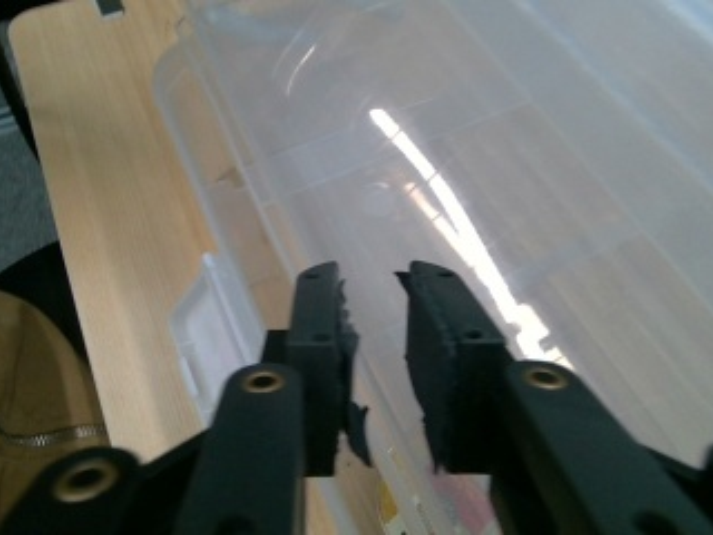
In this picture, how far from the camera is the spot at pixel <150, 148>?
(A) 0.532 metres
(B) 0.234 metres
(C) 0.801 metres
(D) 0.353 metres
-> D
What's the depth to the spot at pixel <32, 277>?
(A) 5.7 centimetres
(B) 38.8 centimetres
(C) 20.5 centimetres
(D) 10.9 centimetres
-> B
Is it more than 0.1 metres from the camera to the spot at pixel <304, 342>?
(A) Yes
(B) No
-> B
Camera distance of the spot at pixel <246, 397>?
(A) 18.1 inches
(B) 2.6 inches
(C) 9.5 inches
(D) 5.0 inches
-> B
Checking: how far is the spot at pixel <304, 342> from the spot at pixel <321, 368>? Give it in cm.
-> 0.5 centimetres
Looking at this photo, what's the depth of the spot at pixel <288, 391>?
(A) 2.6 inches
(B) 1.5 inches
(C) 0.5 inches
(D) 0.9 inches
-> A
